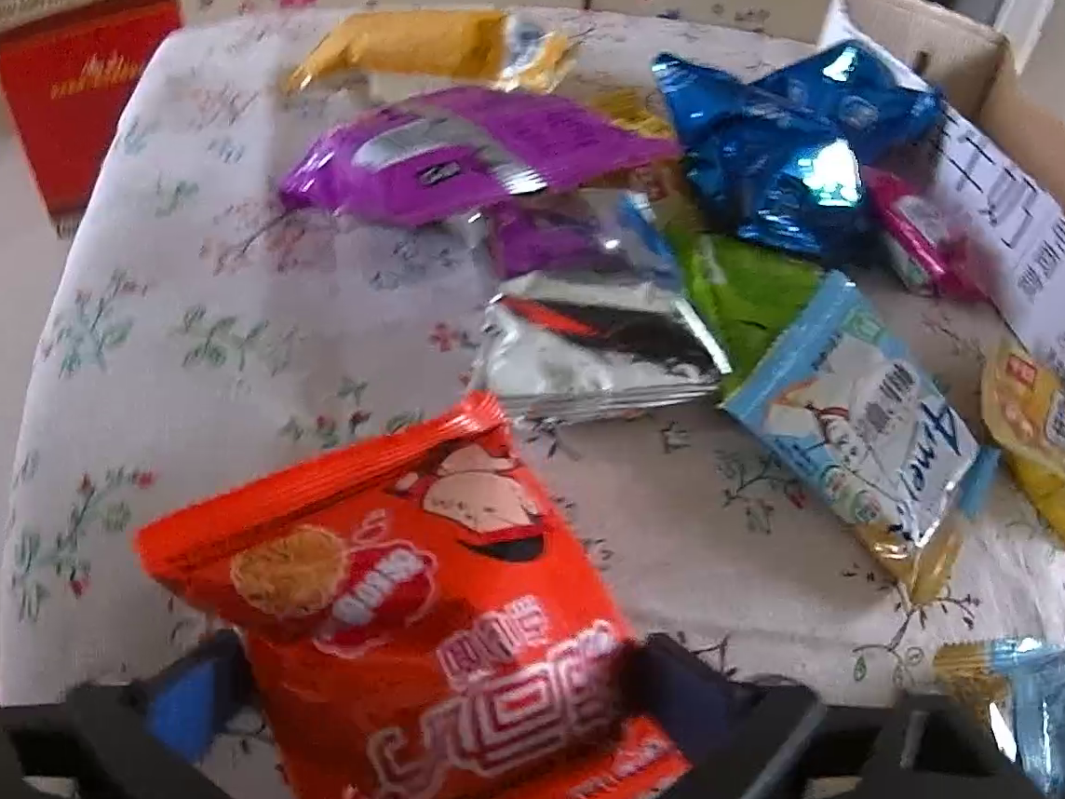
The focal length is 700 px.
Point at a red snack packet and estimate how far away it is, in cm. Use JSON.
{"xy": [408, 626], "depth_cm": 12.5}
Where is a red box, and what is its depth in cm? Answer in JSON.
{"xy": [81, 75], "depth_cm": 49.9}
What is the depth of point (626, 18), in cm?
38.7
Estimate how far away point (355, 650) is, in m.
0.123
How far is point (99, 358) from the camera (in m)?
0.197
